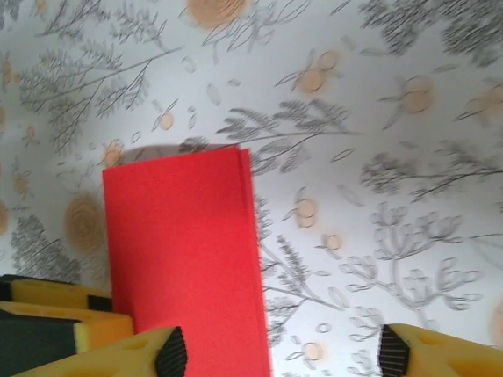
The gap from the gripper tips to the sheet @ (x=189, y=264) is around 10.6 centimeters.
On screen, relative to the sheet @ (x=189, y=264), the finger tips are lower.
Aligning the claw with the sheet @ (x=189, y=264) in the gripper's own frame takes 4.9 centimeters to the left and 3.3 centimeters down.
